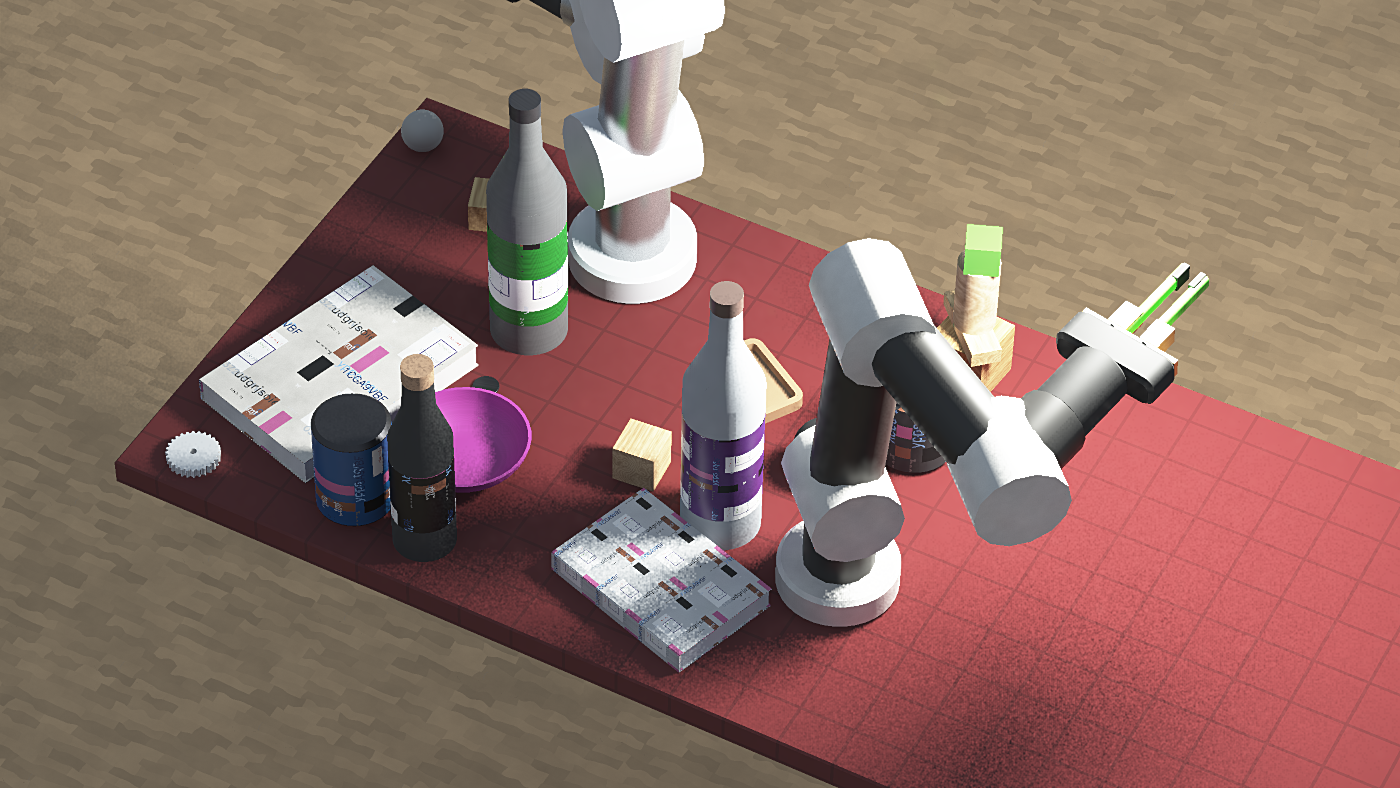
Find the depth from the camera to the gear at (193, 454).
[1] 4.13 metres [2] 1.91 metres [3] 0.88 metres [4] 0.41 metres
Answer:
1
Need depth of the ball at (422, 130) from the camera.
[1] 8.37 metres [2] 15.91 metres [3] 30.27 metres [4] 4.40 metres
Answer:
4
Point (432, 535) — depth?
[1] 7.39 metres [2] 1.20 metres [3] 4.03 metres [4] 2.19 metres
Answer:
3
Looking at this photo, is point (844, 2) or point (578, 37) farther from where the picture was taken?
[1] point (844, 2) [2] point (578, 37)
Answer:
1
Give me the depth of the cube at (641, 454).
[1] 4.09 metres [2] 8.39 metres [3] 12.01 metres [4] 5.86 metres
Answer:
1
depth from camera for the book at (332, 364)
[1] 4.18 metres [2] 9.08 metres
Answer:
1
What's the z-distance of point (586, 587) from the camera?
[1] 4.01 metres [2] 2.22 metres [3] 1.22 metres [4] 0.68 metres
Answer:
1
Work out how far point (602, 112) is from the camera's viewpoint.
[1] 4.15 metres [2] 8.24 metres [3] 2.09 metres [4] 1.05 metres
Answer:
1
